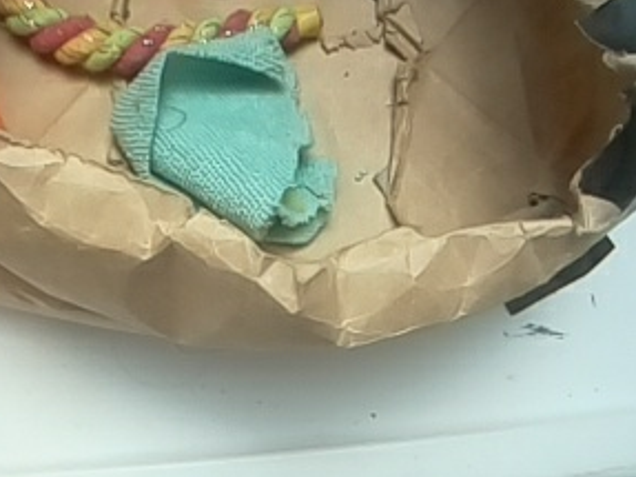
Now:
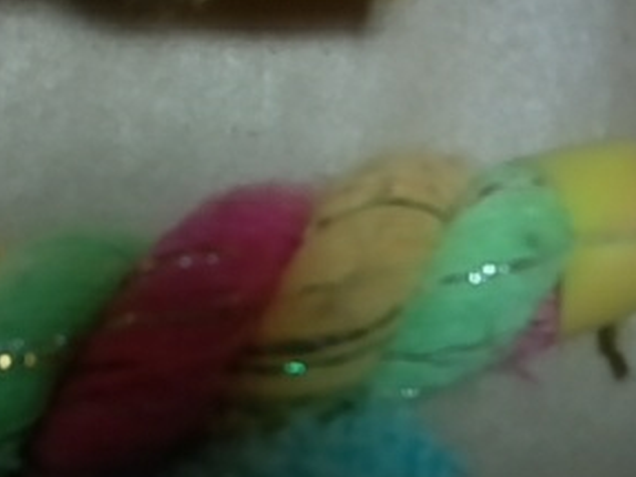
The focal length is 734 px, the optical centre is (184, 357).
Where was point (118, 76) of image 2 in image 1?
[220, 6]
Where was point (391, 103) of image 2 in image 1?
[269, 6]
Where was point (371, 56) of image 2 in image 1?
out of view
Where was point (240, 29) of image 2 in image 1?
out of view
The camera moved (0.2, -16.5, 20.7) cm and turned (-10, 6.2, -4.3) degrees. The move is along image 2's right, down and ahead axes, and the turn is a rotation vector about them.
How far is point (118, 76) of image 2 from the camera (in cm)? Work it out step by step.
Same point in image 1: (220, 6)
Lens distortion: small
With the camera's turn undone = (220, 6) rotated by (10, -6.2, 4.3) degrees = (174, -166)
Parallax in y = -166 - 76 = -242 px
Pixels from centre = -166 - 357 = -523 px
Depth = (focal length * move down - pixels from centre * move ahead) / parallax = (734 * (-16.5) - (-523) * 20.7) / (-242) = (-12111 - (-10826.1)) / (-242) = -1284.9 / (-242) = 5.3 cm
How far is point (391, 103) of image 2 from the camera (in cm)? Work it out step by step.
Same point in image 1: (269, 6)
Lens distortion: small
With the camera's turn undone = (269, 6) rotated by (10, -6.2, 4.3) degrees = (228, -158)
Parallax in y = -158 - 103 = -261 px
Pixels from centre = -158 - 357 = -515 px
Depth = (focal length * move down - pixels from centre * move ahead) / parallax = (734 * (-16.5) - (-515) * 20.7) / (-261) = (-12111 - (-10660.5)) / (-261) = -1450.5 / (-261) = 5.6 cm
